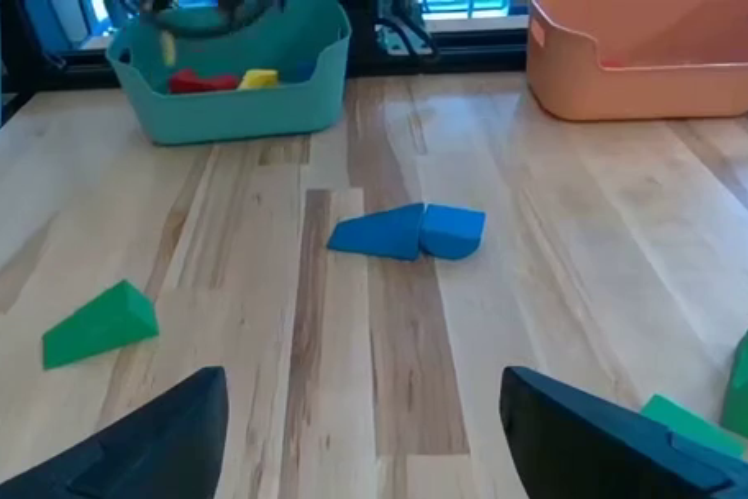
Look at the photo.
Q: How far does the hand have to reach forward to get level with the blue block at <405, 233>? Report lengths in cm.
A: 23.8 cm.
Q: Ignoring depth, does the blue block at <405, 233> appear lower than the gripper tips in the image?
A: No.
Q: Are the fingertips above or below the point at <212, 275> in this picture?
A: Below.
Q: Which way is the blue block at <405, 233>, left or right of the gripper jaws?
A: Right.
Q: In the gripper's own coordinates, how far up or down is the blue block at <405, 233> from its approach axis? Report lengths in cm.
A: 2.6 cm down.
